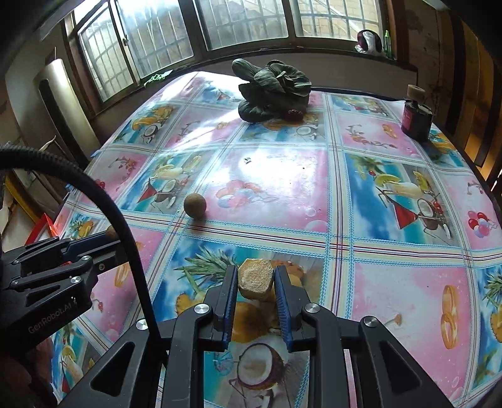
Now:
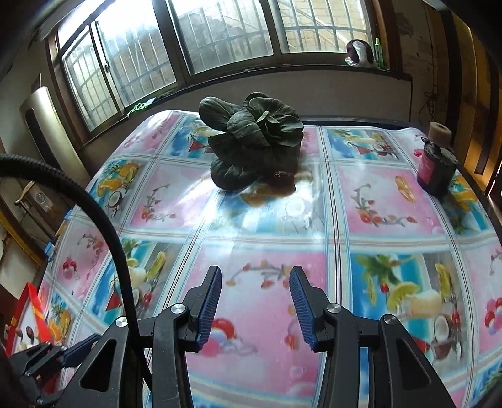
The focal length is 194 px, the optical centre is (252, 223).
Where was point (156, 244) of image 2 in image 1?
[191, 153]
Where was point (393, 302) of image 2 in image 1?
[380, 181]
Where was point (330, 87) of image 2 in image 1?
[339, 70]
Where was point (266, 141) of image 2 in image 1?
[283, 90]
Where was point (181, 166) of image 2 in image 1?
[211, 109]
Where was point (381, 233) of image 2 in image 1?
[368, 148]
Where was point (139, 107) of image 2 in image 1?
[156, 77]
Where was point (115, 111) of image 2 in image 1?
[130, 82]
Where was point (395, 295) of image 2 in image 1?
[381, 178]
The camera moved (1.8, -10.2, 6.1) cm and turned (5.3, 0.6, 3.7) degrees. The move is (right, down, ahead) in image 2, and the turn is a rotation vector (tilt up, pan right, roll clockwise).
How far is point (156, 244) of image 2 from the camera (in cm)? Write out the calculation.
Same point in image 1: (191, 153)
Lens distortion: too large to triangulate
Depth ≈ 22.1 cm
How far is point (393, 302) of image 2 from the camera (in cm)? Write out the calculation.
Same point in image 1: (380, 181)
Lens distortion: too large to triangulate
Depth ≈ 11.7 cm
